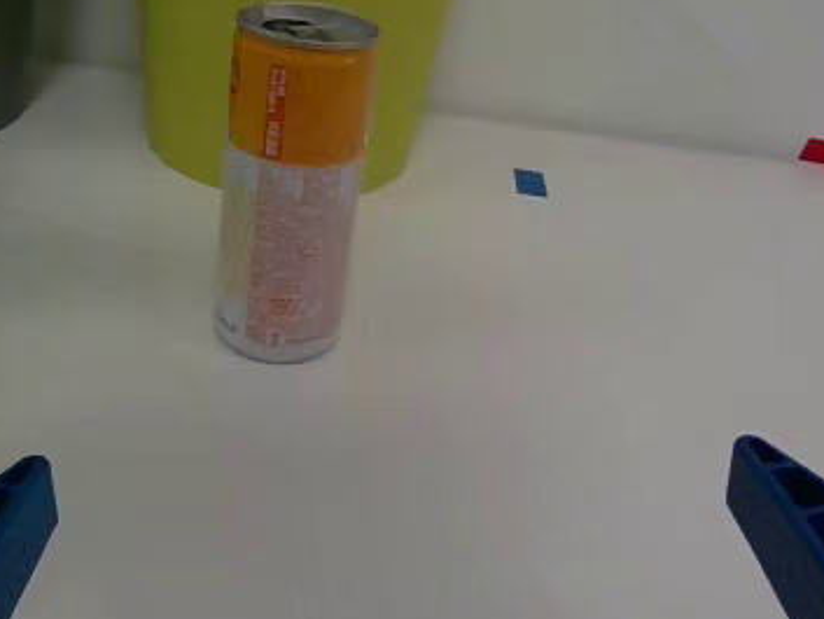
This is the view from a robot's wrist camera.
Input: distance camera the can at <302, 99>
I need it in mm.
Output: 314 mm
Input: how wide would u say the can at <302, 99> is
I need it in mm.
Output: 50 mm
